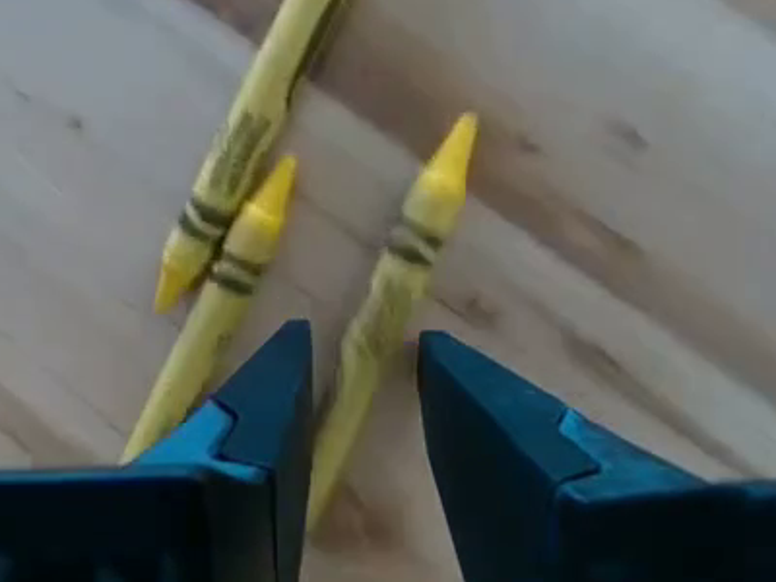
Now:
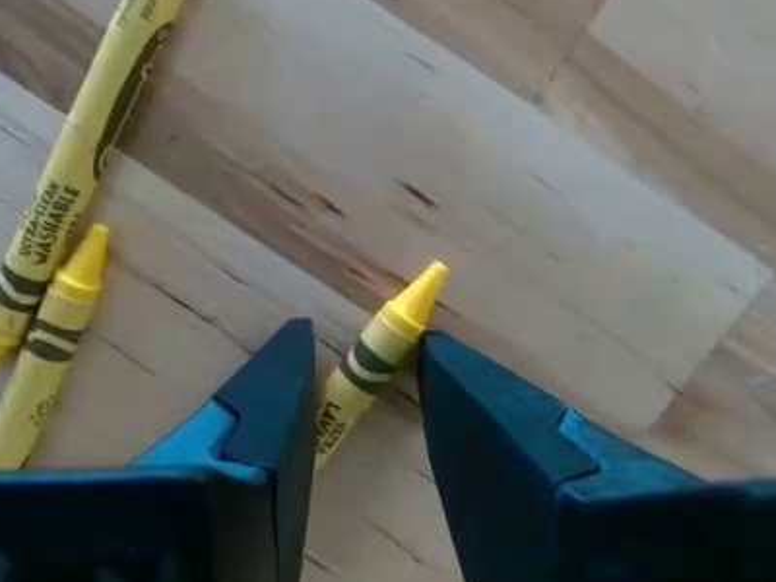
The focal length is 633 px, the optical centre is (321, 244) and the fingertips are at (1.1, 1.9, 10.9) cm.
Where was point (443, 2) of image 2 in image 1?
out of view
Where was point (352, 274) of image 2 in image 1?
[543, 214]
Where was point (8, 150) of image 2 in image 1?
[197, 79]
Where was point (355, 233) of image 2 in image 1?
[552, 173]
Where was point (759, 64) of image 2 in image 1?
out of view
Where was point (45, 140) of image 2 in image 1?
[236, 72]
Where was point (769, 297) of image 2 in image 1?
out of view
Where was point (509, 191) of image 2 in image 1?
[730, 132]
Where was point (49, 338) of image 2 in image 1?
[232, 270]
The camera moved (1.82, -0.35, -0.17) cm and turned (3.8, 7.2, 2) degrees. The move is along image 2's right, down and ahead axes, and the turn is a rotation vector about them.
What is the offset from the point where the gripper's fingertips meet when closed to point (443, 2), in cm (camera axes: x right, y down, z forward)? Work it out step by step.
Same point in image 1: out of view, so can't triangulate
Estimated depth ≈ 9.9 cm
Right of the camera = (x - centre x) * depth / focal length = (443 - 321) * 9.9 / 633 = 1.9 cm
Down from the camera = (y - centre y) * depth / focal length = (2 - 244) * 9.9 / 633 = -3.8 cm
Offset = (right, down, depth) - fingertips = (1.9, -3.8, 9.9) - (1.1, 1.9, 10.9) = (0.8, -5.7, -1.0) cm
If I closed now, would that point be between the fingertips? no
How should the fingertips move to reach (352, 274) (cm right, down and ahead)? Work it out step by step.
Same point in image 1: (543, 214)
Lens distortion: small
Without the rotation = (543, 214) rotated by (-3.8, -7.2, -2) degrees = (456, 250)
Disparity in x = 456 - 352 = 104 px
Pixels from centre = 456 - 321 = 135 px
Depth = (focal length * move right - pixels from centre * move ahead) / disparity = (633 * 1.82 - 135 * (-0.17)) / 104 = (1152.06 - (-22.95)) / 104 = 1175.01 / 104 = 11.3 cm
Right of the camera = (x - centre x) * depth / focal length = (352 - 321) * 11.3 / 633 = 0.6 cm
Down from the camera = (y - centre y) * depth / focal length = (274 - 244) * 11.3 / 633 = 0.5 cm
Offset = (right, down, depth) - fingertips = (0.6, 0.5, 11.3) - (1.1, 1.9, 10.9) = (-0.5, -1.4, 0.4) cm
If I closed now, would that point be between the fingertips? maybe
